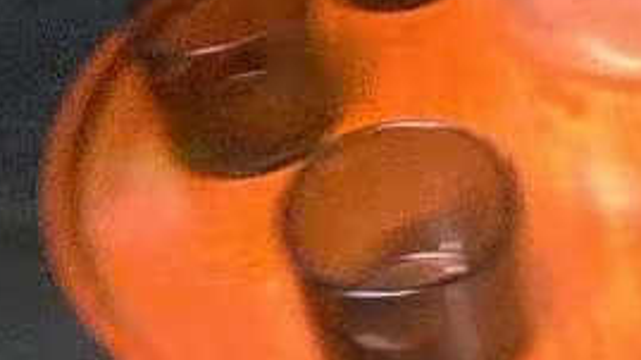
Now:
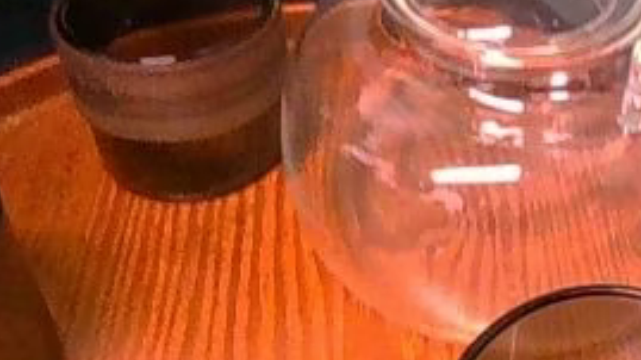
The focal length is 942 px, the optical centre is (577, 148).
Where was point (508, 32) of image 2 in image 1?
out of view
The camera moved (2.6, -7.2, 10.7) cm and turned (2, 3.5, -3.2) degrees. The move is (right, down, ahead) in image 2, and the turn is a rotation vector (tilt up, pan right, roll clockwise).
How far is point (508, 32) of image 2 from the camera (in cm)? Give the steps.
Match in image 1: out of view, so can't triangulate
Depth by eye ≈ 24.7 cm
